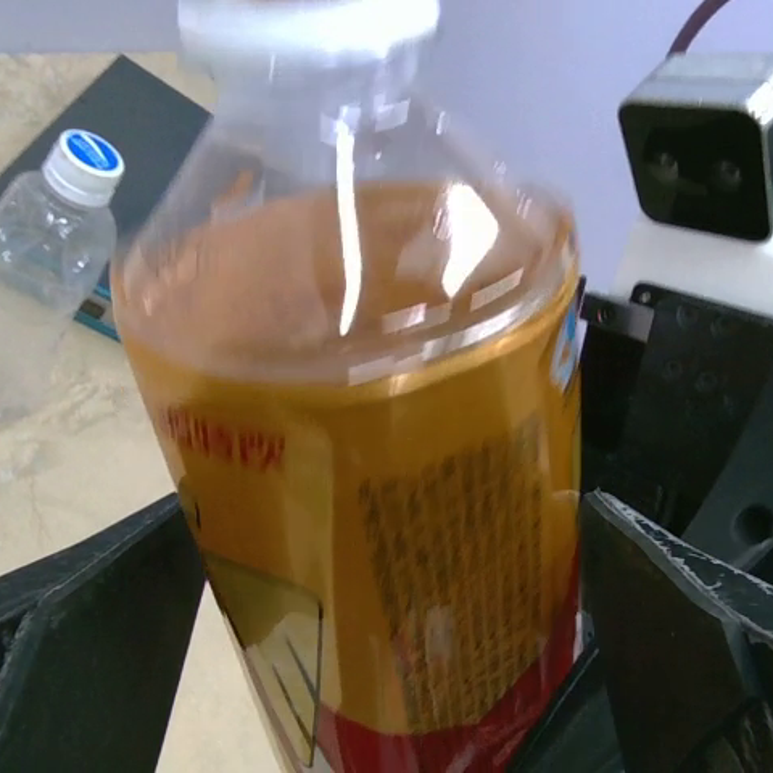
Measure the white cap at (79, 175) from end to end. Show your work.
Actual size ≈ 3.5 cm
Edge pixels: (67, 200), (99, 137)
Apparent size = √((99 − 67)² + (200 − 137)²) = 71 px
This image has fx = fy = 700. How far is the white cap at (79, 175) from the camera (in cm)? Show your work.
Depth = focal length × actual size ÷ apparent size = 700 × 3.5 ÷ 71 = 34.5 cm
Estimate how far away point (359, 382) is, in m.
0.080
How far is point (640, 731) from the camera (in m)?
0.105
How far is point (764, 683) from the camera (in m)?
0.068
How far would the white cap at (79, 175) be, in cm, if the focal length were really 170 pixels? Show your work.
Depth = focal length × actual size ÷ apparent size = 170 × 3.5 ÷ 71 = 8.4 cm
